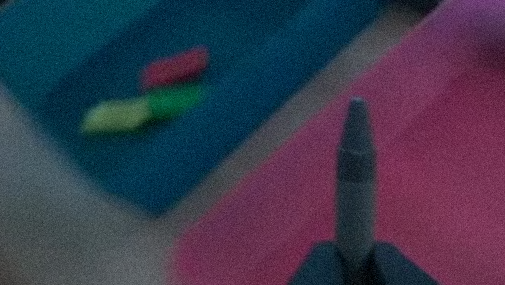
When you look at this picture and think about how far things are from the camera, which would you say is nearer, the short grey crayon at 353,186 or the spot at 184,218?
short grey crayon at 353,186
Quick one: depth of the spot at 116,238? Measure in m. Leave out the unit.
0.347
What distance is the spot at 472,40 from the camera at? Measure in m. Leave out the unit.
0.338
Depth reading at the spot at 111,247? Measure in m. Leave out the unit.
0.344
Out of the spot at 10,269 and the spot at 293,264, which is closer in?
spot at 293,264
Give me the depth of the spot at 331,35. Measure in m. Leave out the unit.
0.363
